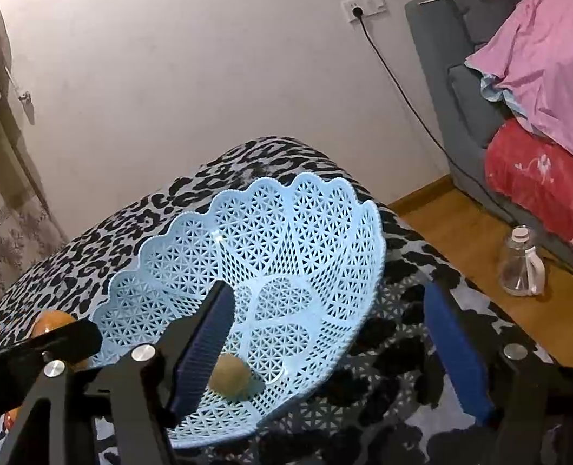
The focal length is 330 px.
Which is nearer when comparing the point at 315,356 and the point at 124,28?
the point at 315,356

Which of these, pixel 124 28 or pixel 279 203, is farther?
pixel 124 28

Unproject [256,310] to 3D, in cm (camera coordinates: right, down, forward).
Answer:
(-2.2, 5.7, 23.7)

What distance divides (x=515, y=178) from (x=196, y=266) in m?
1.04

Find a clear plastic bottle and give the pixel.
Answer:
[521, 263]

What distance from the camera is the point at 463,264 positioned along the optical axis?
1.07 metres

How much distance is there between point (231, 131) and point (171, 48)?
394mm

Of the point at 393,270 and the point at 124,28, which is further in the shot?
the point at 124,28

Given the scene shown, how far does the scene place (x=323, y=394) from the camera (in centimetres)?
16.4

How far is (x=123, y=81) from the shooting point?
1.04 m

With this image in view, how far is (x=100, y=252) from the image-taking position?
1.538ft

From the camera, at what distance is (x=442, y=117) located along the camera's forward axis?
3.946 ft

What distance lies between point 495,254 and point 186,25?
1.39m

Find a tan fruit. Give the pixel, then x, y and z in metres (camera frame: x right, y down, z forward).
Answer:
(229,377), at (-0.033, 0.081, 0.171)

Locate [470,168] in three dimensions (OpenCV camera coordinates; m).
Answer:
(0.739, -0.250, 1.179)

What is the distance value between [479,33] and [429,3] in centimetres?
22.2

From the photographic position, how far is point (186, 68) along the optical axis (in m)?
1.06

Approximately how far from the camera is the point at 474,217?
4.007 ft

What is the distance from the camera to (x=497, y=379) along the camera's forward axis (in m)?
0.06

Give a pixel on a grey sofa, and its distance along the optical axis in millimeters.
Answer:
(470,4), 848 millimeters
